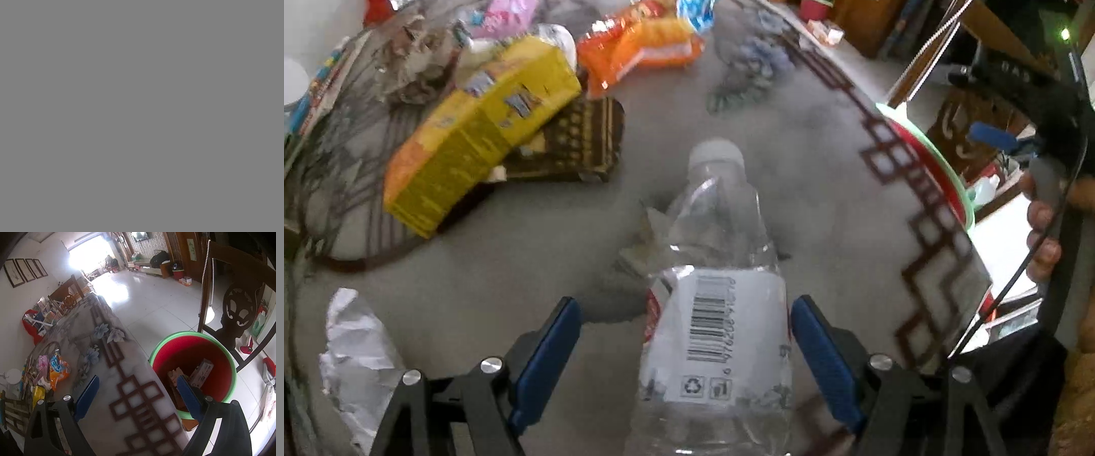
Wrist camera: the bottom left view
[request] I want the one farther from the camera, the spot at (205,277) or the table seen at (110,363).
[reply] The spot at (205,277)
[request] Taking 2000 millimetres as the threshold, is the spot at (214,305) beyond it from the camera?
[reply] No
[request] Seen from the camera, which is farther off, the spot at (172,301) or the spot at (124,268)?
[reply] The spot at (124,268)
[request] Work out whether the spot at (111,424) or the spot at (218,317) is the more distant one.
[reply] The spot at (218,317)
[request] What distance is the spot at (111,350) from the camera at? Spell it out.
[reply] Two hundred fifty-seven millimetres
